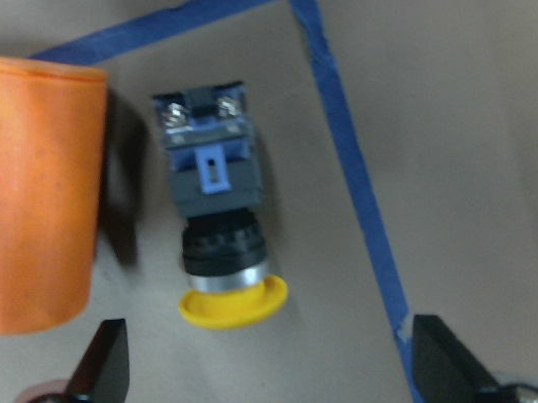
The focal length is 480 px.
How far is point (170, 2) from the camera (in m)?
0.174
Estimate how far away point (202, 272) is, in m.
0.162
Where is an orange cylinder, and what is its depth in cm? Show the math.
Pixel: (26, 119)
Opposite edges: (8, 333), (29, 59)
Size in the image = sqrt((29 - 8)**2 + (333 - 59)**2) = 275 px
Real size ~ 8.3 cm
Depth = focal length * real size / size in the image = 480 * 8.3 / 275 = 14.5 cm
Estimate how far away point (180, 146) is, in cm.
15.1
